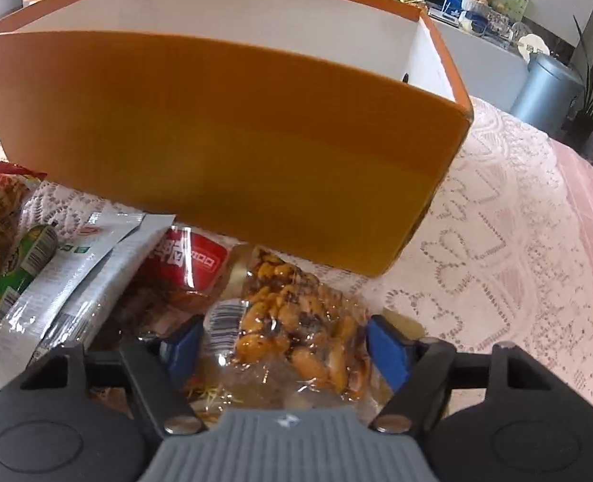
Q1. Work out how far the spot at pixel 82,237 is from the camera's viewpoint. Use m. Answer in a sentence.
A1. In this image, the depth of the spot at pixel 82,237 is roughly 0.180 meters.

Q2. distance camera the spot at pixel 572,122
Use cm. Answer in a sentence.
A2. The camera is separated from the spot at pixel 572,122 by 137.2 centimeters.

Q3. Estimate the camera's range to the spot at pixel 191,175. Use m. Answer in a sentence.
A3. From where the picture was taken, the spot at pixel 191,175 is about 0.181 meters away.

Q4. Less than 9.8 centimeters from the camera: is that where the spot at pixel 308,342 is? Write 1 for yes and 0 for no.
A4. 0

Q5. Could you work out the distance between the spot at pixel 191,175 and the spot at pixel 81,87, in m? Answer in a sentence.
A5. The estimated distance from the spot at pixel 81,87 to the spot at pixel 191,175 is 0.079 meters.

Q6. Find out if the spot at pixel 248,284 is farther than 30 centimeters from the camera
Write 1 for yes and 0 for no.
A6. 0

